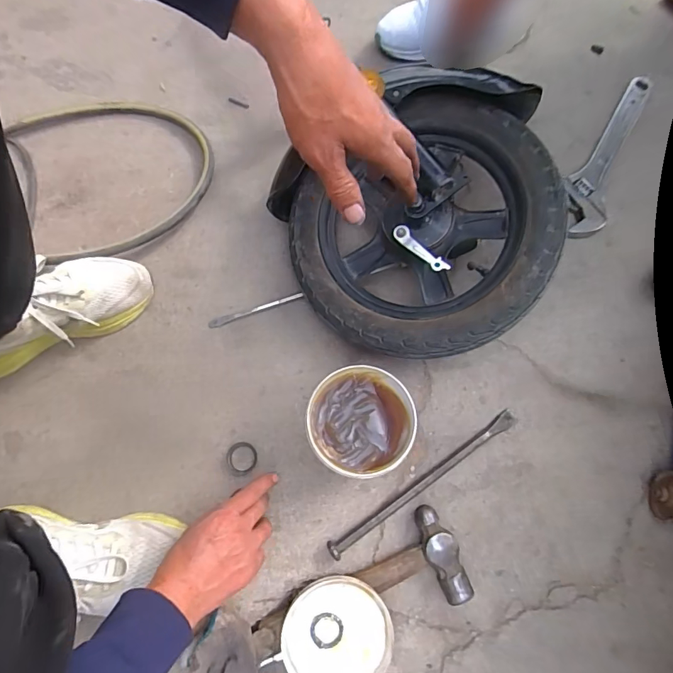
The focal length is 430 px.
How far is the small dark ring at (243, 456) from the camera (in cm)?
56.6
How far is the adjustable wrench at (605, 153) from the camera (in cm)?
73.9
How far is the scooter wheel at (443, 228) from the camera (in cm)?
57.4
